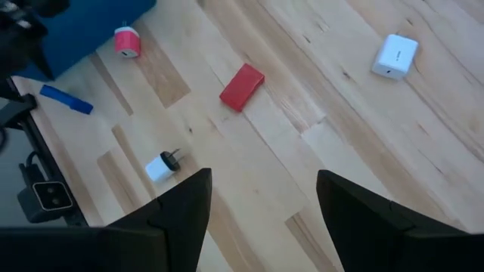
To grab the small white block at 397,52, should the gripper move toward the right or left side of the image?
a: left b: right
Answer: b
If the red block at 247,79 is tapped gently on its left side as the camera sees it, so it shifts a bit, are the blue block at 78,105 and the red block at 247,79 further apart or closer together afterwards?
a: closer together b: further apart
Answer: b
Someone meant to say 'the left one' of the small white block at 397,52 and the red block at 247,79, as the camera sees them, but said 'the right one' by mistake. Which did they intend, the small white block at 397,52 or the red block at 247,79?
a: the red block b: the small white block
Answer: a
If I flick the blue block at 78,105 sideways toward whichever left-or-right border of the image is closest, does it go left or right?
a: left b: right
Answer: a
